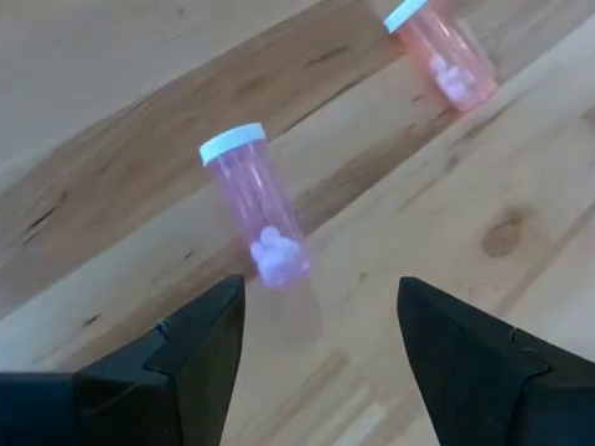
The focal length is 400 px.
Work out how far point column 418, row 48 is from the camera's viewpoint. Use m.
0.210 m

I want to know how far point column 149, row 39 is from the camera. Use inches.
6.6 in

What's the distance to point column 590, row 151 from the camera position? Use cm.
24.2 cm

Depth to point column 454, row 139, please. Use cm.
21.0 cm

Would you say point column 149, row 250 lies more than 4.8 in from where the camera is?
yes

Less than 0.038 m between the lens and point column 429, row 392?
no

